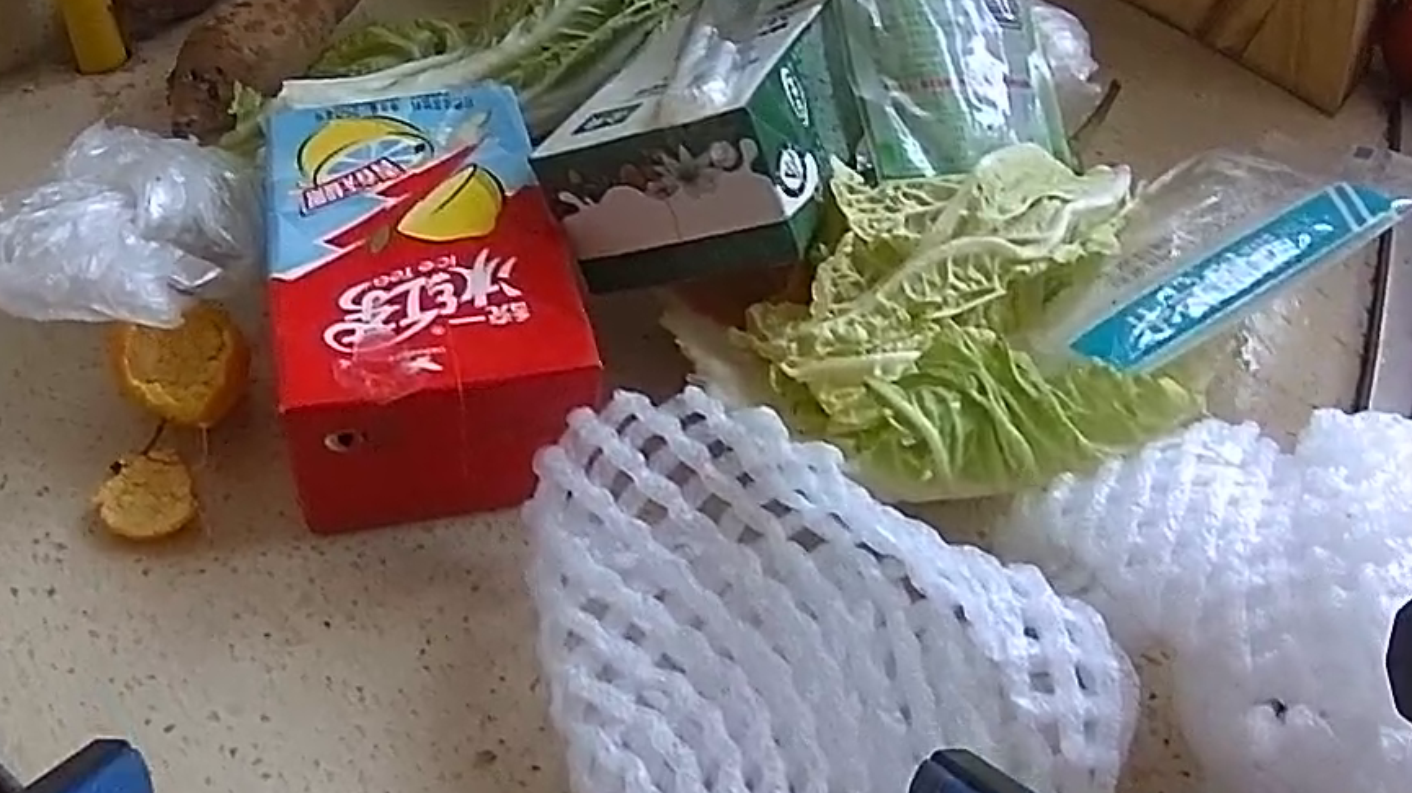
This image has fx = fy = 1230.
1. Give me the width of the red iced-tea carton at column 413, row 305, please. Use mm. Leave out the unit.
66
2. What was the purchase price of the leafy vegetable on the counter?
The photo cannot show its price.
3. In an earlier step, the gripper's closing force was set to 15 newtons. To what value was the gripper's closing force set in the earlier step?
15 newtons.
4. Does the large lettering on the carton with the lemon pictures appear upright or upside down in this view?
The large lettering appears upside down in this view.
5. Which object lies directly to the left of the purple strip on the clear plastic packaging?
The strip on the clear packaging is teal blue rather than purple, and leafy greens lie to its left.
